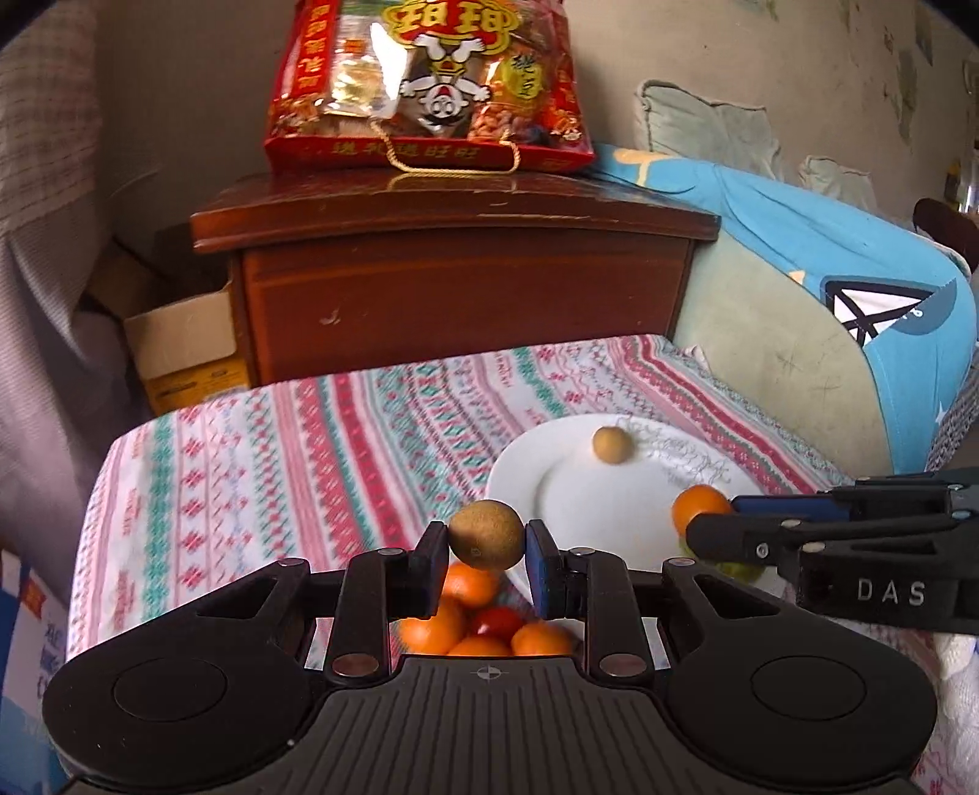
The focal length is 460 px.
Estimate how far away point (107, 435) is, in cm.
35.9
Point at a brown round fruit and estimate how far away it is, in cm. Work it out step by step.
Pixel: (487, 528)
Opposite edges: (486, 499), (486, 569)
Size in the image = 569 - 499 = 70 px
Physical size ≈ 2.4 cm
Distance = focal length * physical size / size in the image = 460 * 2.4 / 70 = 15.8 cm
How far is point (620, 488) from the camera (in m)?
0.301
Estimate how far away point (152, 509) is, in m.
0.238
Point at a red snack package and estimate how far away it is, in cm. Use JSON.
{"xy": [436, 84], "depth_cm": 40.1}
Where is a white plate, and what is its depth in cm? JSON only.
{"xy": [549, 476], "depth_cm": 30.1}
